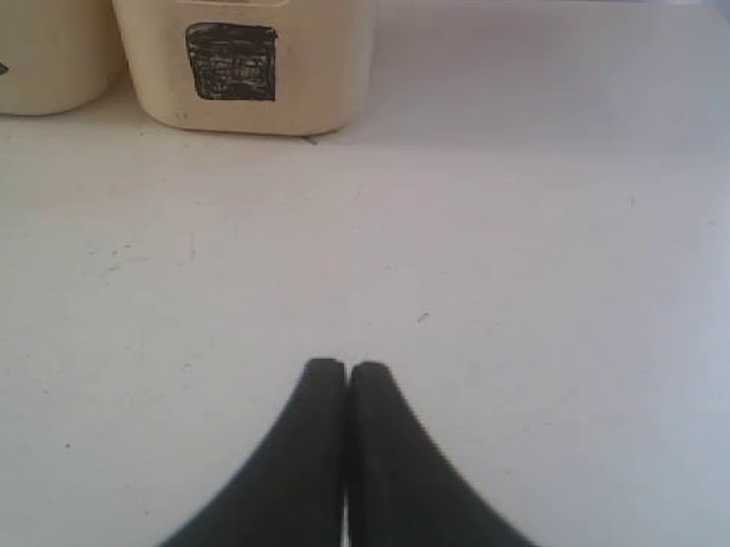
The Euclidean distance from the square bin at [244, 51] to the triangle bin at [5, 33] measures 0.153 m.
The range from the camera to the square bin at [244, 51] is 0.429 m.
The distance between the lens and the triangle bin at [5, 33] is 0.444 m.
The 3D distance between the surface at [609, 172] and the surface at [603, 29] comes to 0.227 m.
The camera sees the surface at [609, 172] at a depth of 0.442 m.
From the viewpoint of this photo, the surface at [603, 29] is 0.609 m away.
